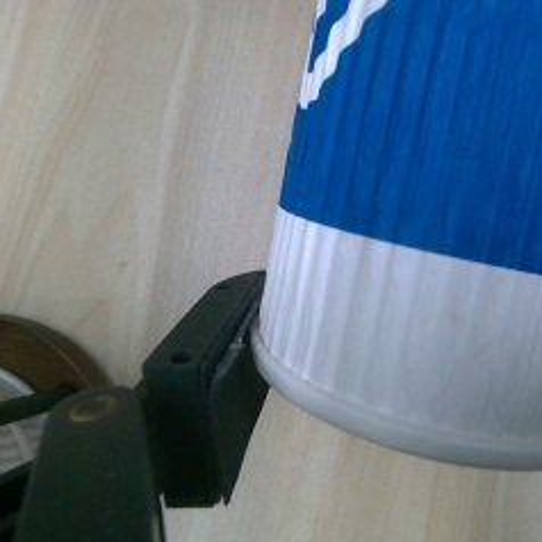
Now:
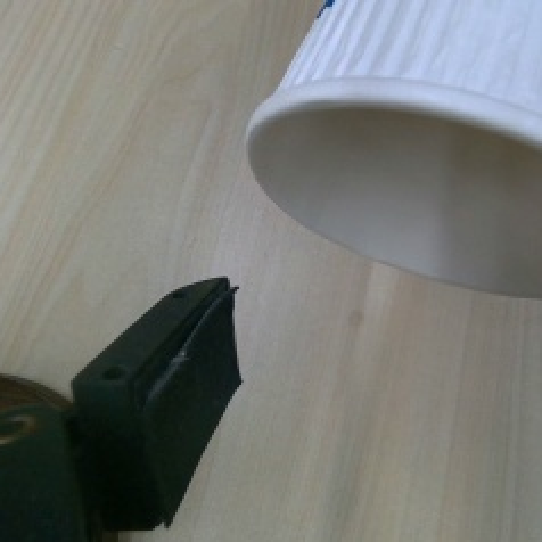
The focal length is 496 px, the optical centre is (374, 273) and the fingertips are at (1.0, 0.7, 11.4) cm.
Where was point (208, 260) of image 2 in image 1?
[198, 191]
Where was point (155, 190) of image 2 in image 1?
[136, 113]
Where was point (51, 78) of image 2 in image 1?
out of view
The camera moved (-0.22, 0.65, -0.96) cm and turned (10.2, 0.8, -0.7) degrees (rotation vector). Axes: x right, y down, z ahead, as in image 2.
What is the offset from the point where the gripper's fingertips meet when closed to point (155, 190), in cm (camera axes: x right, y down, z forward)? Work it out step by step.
Match in image 1: (136, 113)
Lens distortion: small
With the camera's turn undone = (136, 113) rotated by (-10.2, -0.8, 0.7) degrees = (139, 203)
Disparity in x = 139 - 155 = -16 px
Pixels from centre = 139 - 374 = -235 px
Depth = (focal length * move right - pixels from centre * move ahead) / disparity = (496 * (-0.22) - (-235) * (-0.96)) / (-16) = (-109.12 - 225.6) / (-16) = -334.72 / (-16) = 20.9 cm
Right of the camera = (x - centre x) * depth / focal length = (155 - 374) * 20.9 / 496 = -9.2 cm
Down from the camera = (y - centre y) * depth / focal length = (190 - 273) * 20.9 / 496 = -3.5 cm
From the fingertips = (right, down, depth) - fingertips = (-9.2, -3.5, 20.9) - (1.0, 0.7, 11.4) = (-10.2, -4.2, 9.5) cm
Would the fingertips close on that exact spot? no
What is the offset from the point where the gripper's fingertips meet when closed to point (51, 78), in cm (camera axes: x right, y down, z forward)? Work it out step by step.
Match in image 1: out of view, so can't triangulate
Depth by eye ~ 21.3 cm
Right of the camera ~ -14.0 cm
Down from the camera ~ -8.5 cm
From the fingertips = (right, down, depth) - fingertips = (-14.0, -8.5, 21.3) - (1.0, 0.7, 11.4) = (-15.0, -9.2, 9.9) cm
Would the fingertips close on that exact spot? no
